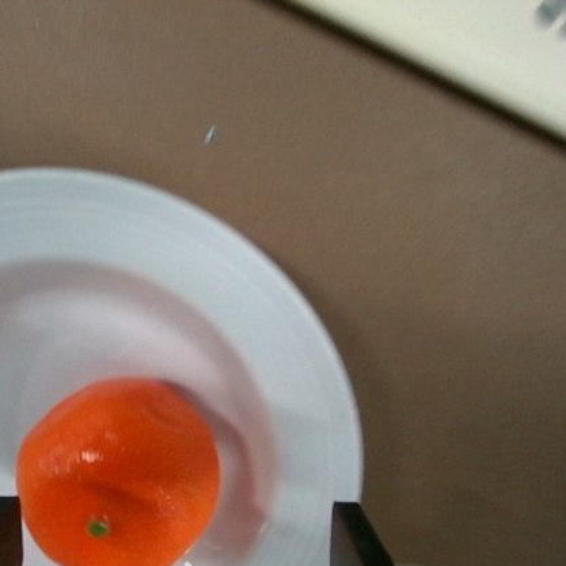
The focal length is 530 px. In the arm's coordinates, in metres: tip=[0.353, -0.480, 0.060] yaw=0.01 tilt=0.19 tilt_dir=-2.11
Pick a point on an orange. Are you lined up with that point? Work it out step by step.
Orange: pixel (117, 468)
Spot straight below the gripper: (183, 507)
Gap right in the image ≈ -0.021 m
Gap up in the image ≈ 0.016 m
Image right, in the arm's axes = (cos(yaw), sin(yaw)) = (cos(0.01), sin(0.01)) = (1.000, 0.010)
Image up, in the arm's axes = (-sin(yaw), cos(yaw)) = (-0.010, 1.000)
Move = gap right * image right + gap up * image up = -0.021 * (1.000, 0.010) + 0.016 * (-0.010, 1.000) = (-0.021, 0.016) m
Goal = tip + move = (0.353, -0.480) + (-0.021, 0.016) = (0.332, -0.464) m
Length of the move = sqrt((-0.021)^2 + 0.016^2) = 0.026 m
Lined up (within 0.02 m)? 0.026 >= 0.02, so no
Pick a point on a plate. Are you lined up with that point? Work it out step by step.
Plate: pixel (14, 288)
Spot straight below the gripper: (183, 507)
Gap right in the image ≈ -0.069 m
Gap up in the image ≈ 0.068 m
Image right, in the arm's axes = (cos(yaw), sin(yaw)) = (cos(0.01), sin(0.01)) = (1.000, 0.010)
Image up, in the arm's axes = (-sin(yaw), cos(yaw)) = (-0.010, 1.000)
Move = gap right * image right + gap up * image up = -0.069 * (1.000, 0.010) + 0.068 * (-0.010, 1.000) = (-0.070, 0.067) m
Goal = tip + move = (0.353, -0.480) + (-0.070, 0.067) = (0.283, -0.413) m
Length of the move = sqrt((-0.070)^2 + 0.067^2) = 0.097 m
Lined up (within 0.02 m)? 0.097 >= 0.02, so no
